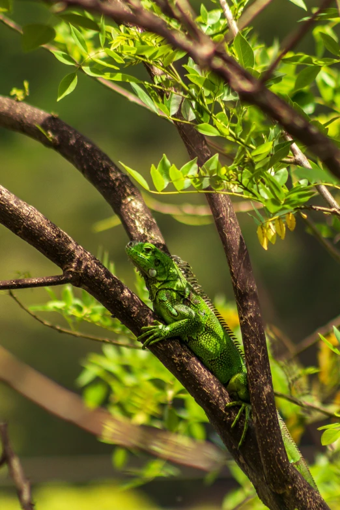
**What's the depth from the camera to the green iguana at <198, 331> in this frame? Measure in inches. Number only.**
41.6

